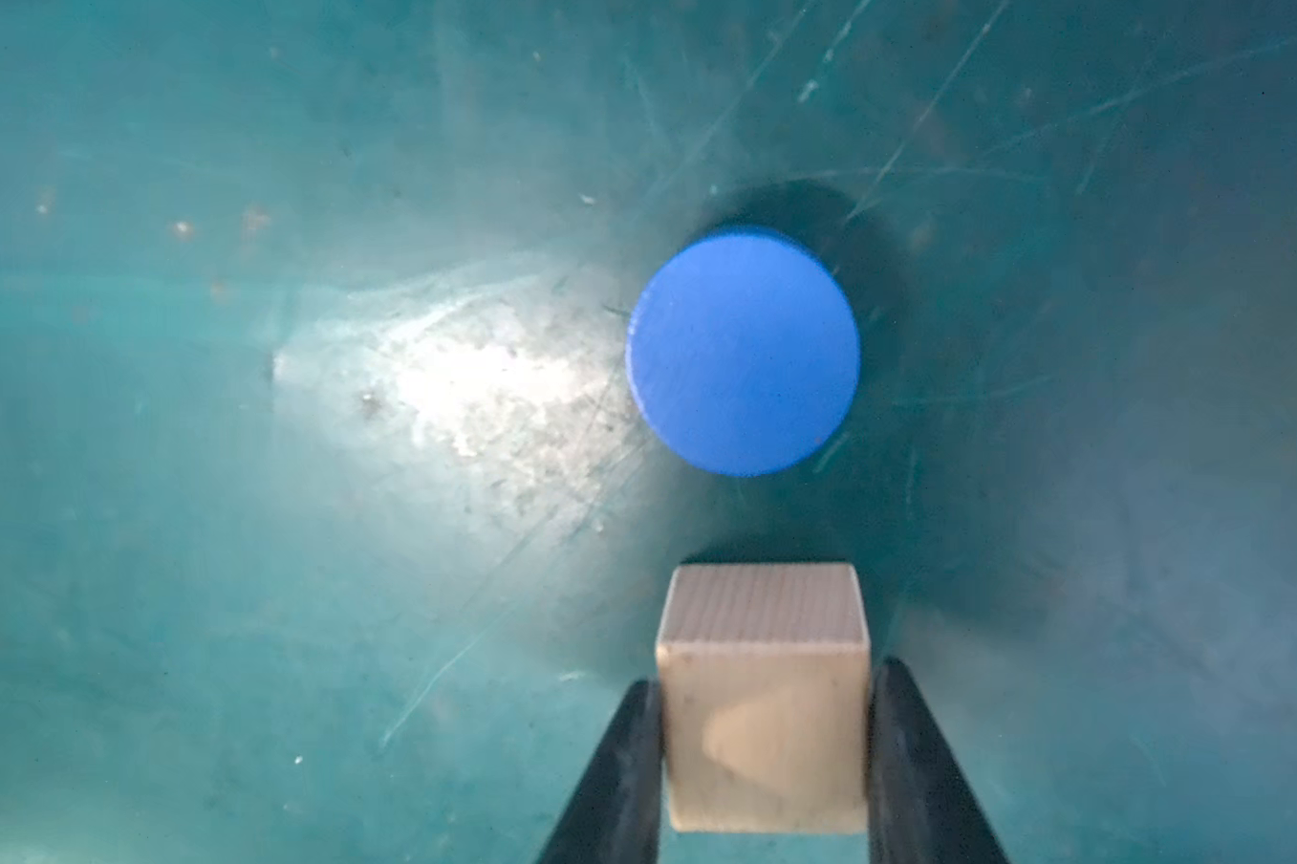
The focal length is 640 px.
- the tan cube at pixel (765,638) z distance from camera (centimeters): 8.5
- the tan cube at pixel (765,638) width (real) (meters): 0.027
